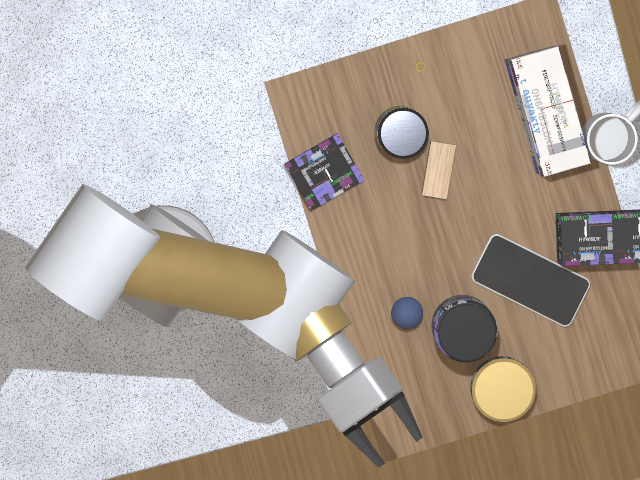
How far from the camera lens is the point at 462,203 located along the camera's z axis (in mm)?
3696

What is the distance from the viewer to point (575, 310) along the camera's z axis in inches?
145.67

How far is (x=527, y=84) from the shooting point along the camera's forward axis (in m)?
3.581

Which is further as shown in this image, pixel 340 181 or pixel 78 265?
pixel 340 181

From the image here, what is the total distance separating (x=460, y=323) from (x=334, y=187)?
0.818 ft

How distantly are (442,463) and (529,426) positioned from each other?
0.148m

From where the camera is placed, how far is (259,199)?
369.4cm

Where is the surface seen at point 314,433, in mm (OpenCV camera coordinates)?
(-9, 303, 4336)

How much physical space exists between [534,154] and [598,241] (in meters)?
0.142

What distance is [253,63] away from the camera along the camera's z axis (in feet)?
12.078

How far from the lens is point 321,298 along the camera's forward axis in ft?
10.940

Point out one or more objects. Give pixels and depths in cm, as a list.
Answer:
- ball [407,312]: 366.2 cm
- block [438,169]: 366.9 cm

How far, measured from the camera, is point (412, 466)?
14.245ft

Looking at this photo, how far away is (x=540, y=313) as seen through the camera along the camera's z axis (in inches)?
145.65

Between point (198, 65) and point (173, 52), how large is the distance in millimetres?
37

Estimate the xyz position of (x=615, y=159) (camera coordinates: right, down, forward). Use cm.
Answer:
(39.1, -10.6, 366.1)

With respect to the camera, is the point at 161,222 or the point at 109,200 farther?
the point at 161,222
